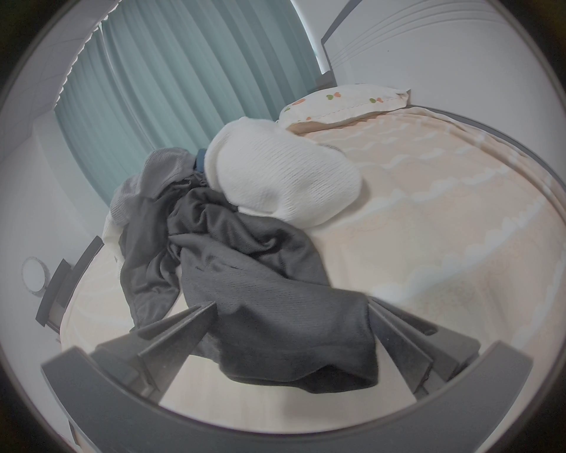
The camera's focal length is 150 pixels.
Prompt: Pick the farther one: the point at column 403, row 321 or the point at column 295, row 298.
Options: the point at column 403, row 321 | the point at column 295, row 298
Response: the point at column 295, row 298

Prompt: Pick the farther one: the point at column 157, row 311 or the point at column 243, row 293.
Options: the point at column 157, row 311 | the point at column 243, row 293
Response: the point at column 157, row 311

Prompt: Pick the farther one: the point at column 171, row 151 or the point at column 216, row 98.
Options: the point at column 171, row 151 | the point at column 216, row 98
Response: the point at column 216, row 98

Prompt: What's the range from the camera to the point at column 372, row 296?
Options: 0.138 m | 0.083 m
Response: 0.083 m

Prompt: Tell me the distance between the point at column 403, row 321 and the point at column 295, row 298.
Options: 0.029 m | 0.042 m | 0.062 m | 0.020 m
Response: 0.062 m

